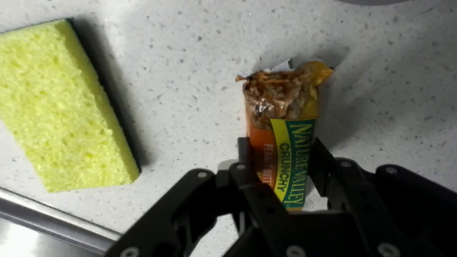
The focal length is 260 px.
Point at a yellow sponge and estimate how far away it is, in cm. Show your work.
Location: (64, 110)
Endpoints: (19, 29), (89, 187)
Size in pixels = √((89 - 19)² + (187 - 29)²) = 173 px
Physical size ≈ 10.6 cm
Depth = focal length · physical size / size in pixels = 260 · 10.6 / 173 = 15.9 cm
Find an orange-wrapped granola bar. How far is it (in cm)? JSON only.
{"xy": [282, 101], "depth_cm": 13.6}
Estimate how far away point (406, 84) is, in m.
0.153
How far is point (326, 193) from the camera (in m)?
0.132
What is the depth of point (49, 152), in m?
0.176
